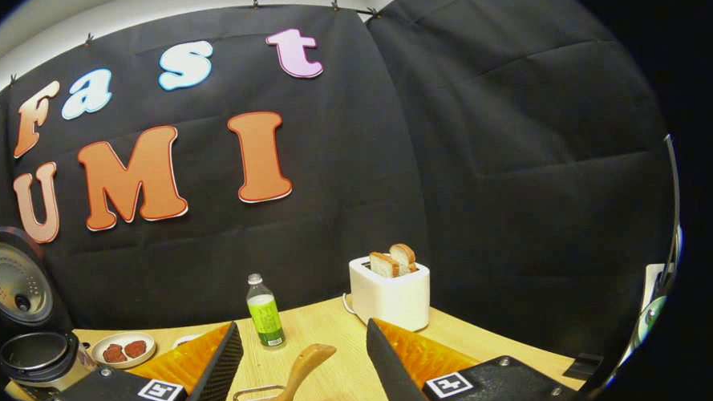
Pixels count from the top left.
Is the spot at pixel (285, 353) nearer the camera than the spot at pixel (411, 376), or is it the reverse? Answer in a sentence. The spot at pixel (411, 376) is the nearer one.
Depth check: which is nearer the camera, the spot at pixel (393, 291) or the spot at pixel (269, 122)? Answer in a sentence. The closer one is the spot at pixel (393, 291).
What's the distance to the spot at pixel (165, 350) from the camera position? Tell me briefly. Maybe 40.0cm.
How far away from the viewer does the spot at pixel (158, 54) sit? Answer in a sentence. I'd estimate 54.3cm.
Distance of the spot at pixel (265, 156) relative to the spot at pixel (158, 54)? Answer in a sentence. The distance is about 61.2cm.
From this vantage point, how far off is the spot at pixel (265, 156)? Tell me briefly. 71.6cm or so.
